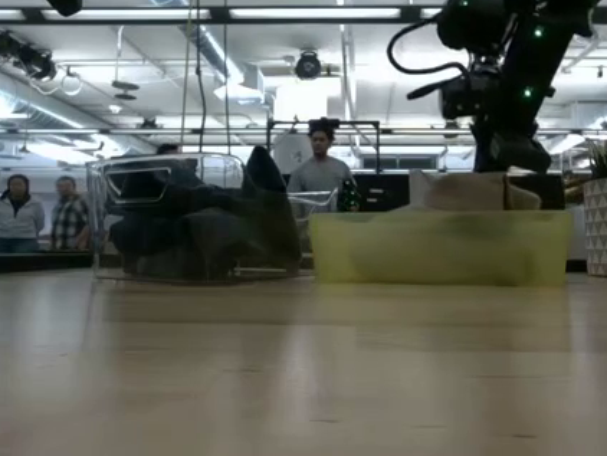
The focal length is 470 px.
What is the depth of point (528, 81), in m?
0.485
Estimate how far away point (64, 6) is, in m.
0.246
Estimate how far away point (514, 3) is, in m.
0.502
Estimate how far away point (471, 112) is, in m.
0.490
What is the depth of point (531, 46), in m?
0.471
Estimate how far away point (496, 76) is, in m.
0.508
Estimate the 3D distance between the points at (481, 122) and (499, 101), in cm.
5.6
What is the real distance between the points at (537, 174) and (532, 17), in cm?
15.7
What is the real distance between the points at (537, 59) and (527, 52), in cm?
1.2
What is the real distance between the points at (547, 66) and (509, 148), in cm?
10.1
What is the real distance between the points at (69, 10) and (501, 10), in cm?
39.2
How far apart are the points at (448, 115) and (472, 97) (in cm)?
3.8
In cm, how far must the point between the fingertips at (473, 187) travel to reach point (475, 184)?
1.0
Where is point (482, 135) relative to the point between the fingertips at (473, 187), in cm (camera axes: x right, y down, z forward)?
0.3, -6.1, -2.7
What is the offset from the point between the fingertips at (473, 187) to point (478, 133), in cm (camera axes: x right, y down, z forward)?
-0.2, -6.4, -2.8
